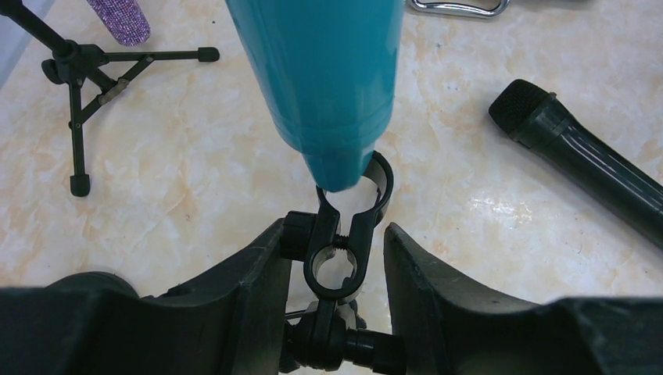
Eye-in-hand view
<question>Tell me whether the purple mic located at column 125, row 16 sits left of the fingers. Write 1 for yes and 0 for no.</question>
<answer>1</answer>
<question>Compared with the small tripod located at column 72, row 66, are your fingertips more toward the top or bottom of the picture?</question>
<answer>Bottom.</answer>
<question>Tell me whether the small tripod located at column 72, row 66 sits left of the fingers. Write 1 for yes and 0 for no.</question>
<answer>1</answer>
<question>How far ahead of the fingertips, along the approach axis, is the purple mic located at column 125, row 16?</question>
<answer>24.5 centimeters.</answer>
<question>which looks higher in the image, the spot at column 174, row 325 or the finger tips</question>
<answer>The finger tips.</answer>
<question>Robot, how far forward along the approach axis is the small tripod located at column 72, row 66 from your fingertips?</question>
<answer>18.9 centimeters.</answer>
